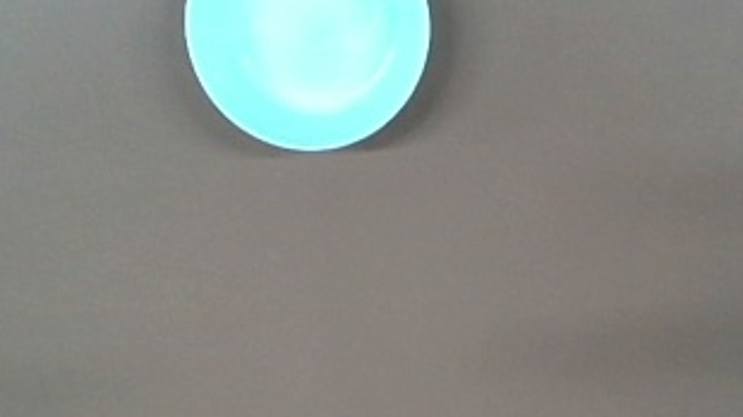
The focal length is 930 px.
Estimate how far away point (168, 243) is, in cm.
53.9
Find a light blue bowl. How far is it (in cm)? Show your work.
Pixel: (305, 1)
Edge pixels: (185, 23), (427, 23)
Span in pixels = 427 - 185 = 242 px
Real span: about 12.2 cm
Depth = focal length * real span / span in pixels = 930 * 12.2 / 242 = 46.9 cm
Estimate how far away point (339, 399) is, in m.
0.569
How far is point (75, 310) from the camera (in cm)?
55.2
